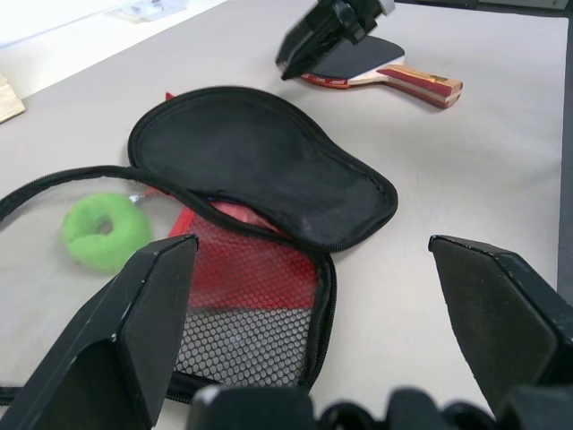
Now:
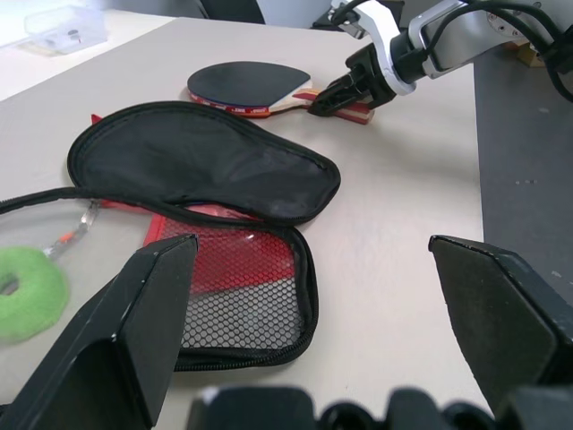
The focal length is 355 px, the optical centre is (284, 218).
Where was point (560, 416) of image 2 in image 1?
on the gripper
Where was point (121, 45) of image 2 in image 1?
[200, 14]
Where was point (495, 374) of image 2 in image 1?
on the gripper
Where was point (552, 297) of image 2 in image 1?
on the gripper
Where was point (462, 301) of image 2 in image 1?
on the gripper
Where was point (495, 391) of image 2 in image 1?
on the gripper
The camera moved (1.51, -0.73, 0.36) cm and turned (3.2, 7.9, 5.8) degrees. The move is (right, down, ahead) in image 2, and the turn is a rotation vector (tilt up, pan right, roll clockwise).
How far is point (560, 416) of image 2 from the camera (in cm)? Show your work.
In image 1: it moves with the camera, so can't triangulate
Estimated depth ~ 5.0 cm
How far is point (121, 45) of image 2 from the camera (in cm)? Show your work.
In image 1: (200, 14)
Lens distortion: small
With the camera's turn undone = (200, 14) rotated by (-3.2, -7.9, -5.8) degrees = (130, 43)
Shift in x = 130 - 121 = 9 px, too small to triangulate
Estimated depth ~ 64.4 cm
